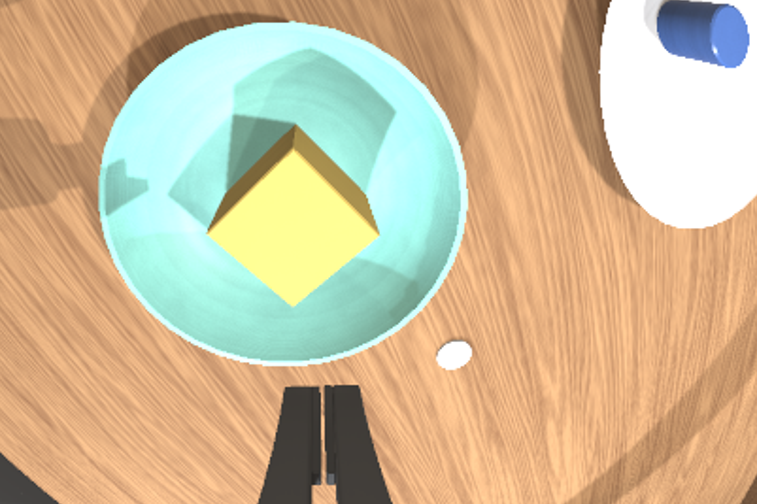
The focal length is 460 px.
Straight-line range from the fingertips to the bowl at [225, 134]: 147 mm.
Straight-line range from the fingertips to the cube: 89 mm.
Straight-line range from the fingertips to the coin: 196 mm.
